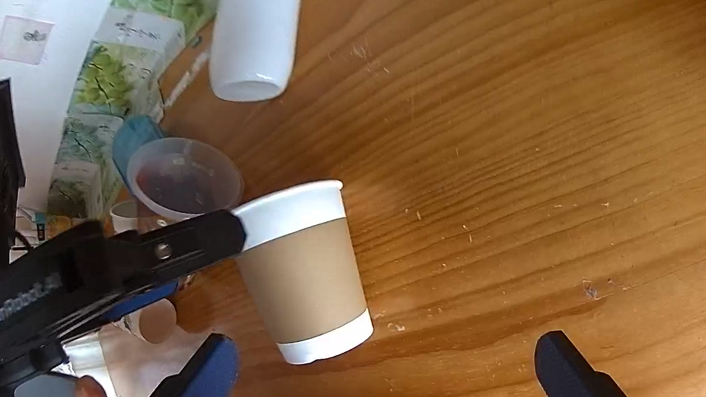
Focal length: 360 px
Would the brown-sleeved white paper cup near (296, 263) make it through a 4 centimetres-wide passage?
No

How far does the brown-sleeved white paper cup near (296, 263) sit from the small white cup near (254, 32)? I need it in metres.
Roughly 0.144 metres.

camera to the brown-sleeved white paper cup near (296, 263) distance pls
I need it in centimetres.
Roughly 16.0 centimetres.

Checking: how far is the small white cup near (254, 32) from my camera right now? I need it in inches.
7.3 inches.

